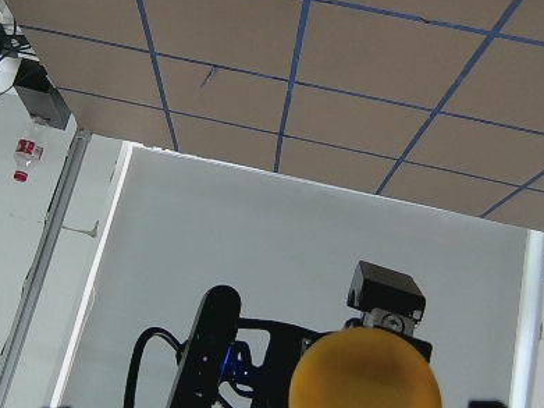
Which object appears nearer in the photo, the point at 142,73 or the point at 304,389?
the point at 304,389

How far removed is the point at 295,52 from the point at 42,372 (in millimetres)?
1883

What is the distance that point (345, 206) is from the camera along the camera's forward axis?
254.8cm

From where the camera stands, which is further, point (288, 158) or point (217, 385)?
point (288, 158)

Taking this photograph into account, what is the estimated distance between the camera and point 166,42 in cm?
101.9

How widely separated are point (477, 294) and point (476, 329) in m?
0.127

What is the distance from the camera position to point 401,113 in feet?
3.598

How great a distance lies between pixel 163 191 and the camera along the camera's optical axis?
2.553 meters

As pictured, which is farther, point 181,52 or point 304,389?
point 181,52

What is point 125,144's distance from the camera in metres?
2.572

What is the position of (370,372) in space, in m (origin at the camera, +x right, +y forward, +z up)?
(0.035, 0.237, -0.060)

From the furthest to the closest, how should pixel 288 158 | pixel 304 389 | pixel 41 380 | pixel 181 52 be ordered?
pixel 41 380 → pixel 288 158 → pixel 181 52 → pixel 304 389

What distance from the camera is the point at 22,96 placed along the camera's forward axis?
139.6 cm

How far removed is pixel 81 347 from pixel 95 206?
0.544m

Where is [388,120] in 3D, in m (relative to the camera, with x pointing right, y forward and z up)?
(0.200, 1.129, 0.144)

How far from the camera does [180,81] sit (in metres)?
1.142

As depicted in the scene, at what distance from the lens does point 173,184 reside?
100.74 inches

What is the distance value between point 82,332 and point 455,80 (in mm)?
1892

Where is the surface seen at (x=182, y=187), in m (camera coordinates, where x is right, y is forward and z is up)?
(-0.355, 2.556, 0.066)

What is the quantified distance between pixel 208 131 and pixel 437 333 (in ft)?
4.819

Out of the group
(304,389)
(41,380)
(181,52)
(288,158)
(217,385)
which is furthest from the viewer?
(41,380)

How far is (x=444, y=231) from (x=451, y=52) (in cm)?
172.0

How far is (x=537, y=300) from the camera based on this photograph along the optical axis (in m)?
2.483
